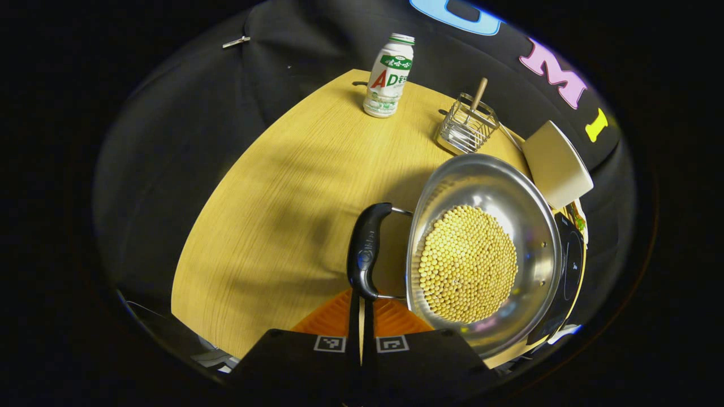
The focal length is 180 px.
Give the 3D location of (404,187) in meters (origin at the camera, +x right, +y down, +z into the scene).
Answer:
(0.050, -0.029, 0.235)

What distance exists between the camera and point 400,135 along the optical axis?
0.285m

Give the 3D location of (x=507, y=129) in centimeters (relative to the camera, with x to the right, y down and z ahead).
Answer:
(49.5, -31.0, 43.2)

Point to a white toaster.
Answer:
(557, 164)

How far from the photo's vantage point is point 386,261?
185 millimetres

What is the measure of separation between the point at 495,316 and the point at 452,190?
0.217m

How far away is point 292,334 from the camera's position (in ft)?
0.202

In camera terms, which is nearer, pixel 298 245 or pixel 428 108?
pixel 298 245

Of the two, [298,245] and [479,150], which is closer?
[298,245]

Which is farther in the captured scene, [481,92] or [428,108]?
[428,108]

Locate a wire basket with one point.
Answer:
(467, 125)

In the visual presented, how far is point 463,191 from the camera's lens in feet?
0.738

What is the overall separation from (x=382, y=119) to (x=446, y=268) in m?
0.293

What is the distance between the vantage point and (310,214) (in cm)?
19.4

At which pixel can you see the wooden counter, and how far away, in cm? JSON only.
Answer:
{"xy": [271, 226], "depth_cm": 17.8}

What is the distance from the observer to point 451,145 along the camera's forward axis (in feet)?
0.898

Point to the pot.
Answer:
(531, 226)

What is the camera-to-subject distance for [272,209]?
186 millimetres

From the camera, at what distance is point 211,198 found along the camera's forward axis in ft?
0.560

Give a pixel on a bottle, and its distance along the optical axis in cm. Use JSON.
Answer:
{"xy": [388, 76], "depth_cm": 21.3}

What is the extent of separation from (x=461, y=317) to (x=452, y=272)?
7.1 cm

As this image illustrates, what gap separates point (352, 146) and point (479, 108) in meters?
0.608

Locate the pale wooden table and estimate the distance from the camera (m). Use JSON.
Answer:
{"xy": [283, 186], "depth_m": 0.201}
